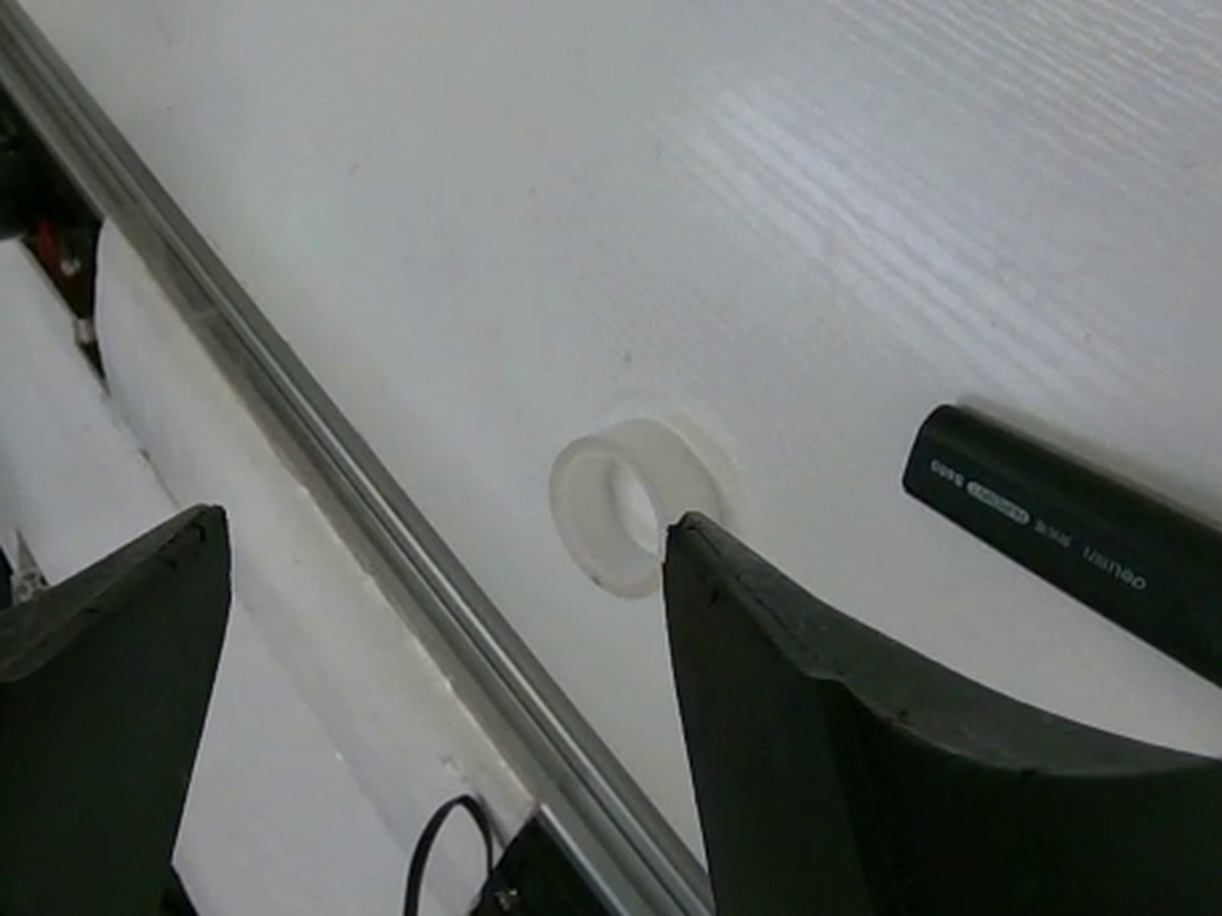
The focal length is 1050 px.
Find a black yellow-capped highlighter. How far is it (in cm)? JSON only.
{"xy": [1220, 605], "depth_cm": 18.9}
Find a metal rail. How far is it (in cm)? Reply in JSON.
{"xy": [653, 882], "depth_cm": 37.2}
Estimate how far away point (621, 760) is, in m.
0.369
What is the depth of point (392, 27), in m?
0.355
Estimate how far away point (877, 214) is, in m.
0.236
